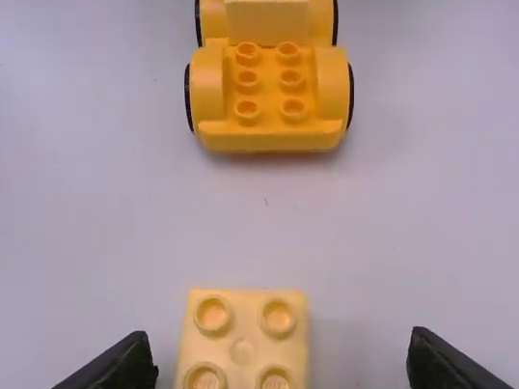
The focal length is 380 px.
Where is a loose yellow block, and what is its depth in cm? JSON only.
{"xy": [243, 351], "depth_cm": 8.8}
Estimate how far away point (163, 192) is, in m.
0.140
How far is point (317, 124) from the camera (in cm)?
13.3
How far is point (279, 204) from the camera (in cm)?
13.8
